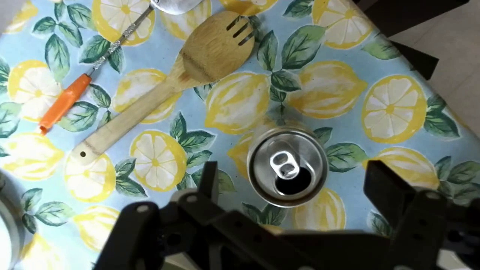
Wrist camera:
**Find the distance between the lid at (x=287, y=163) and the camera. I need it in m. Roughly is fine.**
0.18m

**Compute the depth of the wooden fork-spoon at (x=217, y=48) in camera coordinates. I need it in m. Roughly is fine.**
0.31m

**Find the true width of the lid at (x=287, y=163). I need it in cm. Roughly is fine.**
5cm

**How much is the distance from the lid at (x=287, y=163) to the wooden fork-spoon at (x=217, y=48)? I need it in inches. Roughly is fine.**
7in

